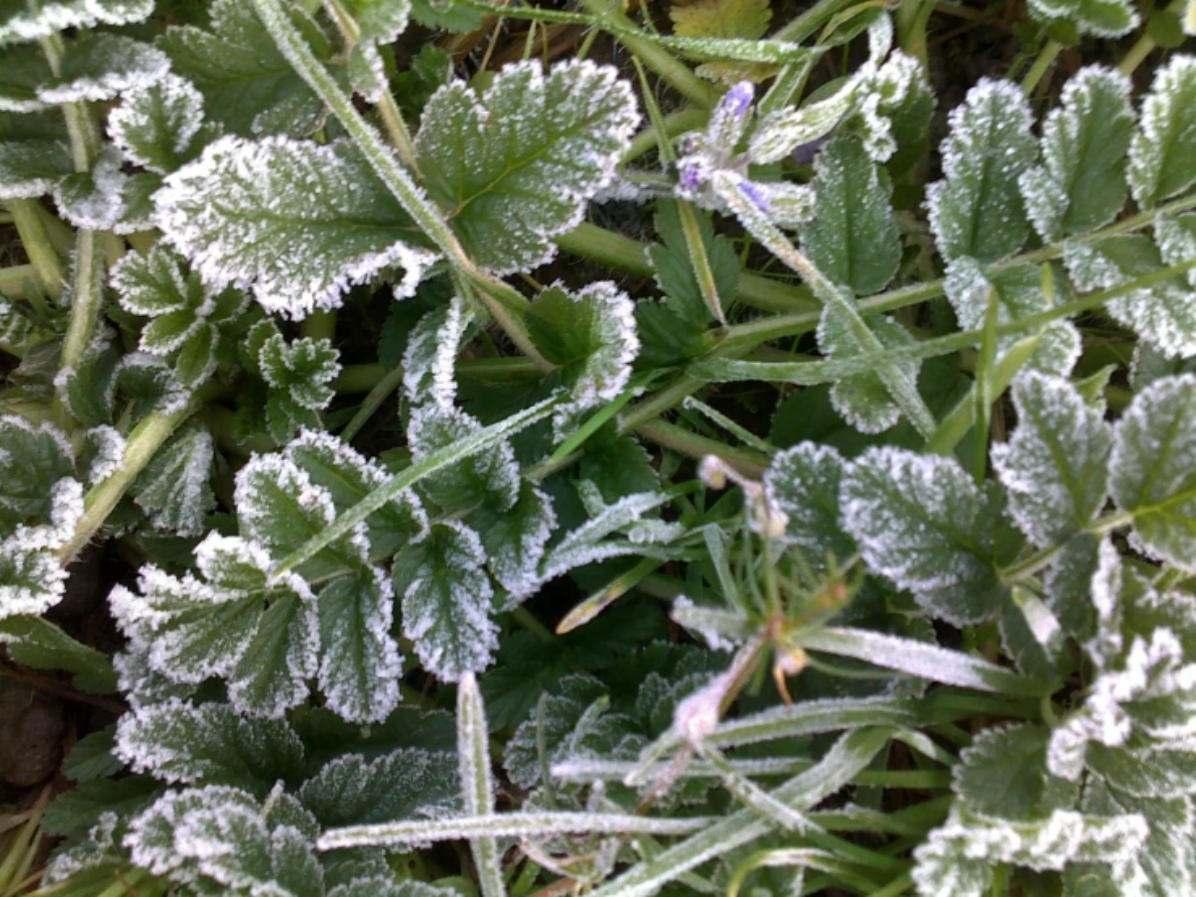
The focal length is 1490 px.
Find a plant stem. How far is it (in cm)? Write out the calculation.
Position in the image: (123, 475)
Opposite edges: (59, 559), (193, 397)
Size in pixels = √((193 − 59)² + (559 − 397)²) = 210 px
Real size ≈ 3.0 cm
Depth = focal length × real size / size in pixels = 1490 × 3.0 / 210 = 21.3 cm
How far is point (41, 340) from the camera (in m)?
0.224
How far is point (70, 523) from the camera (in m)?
0.205
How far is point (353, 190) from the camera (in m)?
0.197
